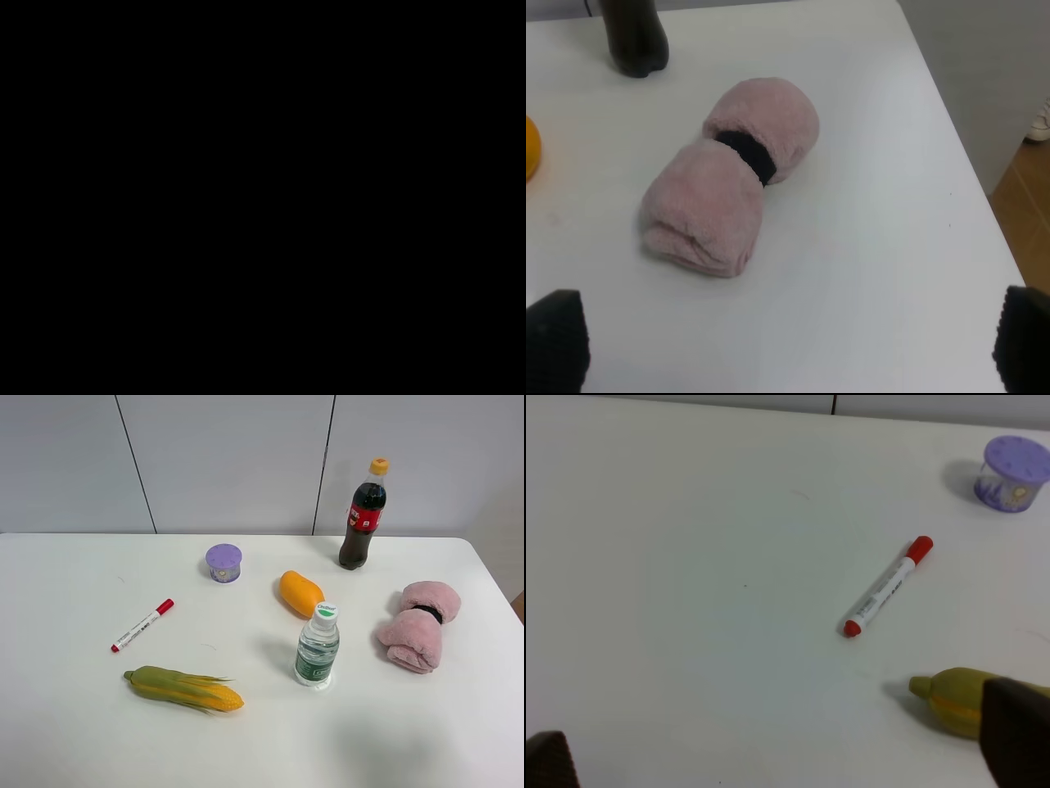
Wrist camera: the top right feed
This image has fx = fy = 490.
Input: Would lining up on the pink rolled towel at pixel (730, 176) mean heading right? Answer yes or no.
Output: No.
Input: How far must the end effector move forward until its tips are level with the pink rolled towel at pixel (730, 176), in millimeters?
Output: 249 mm.
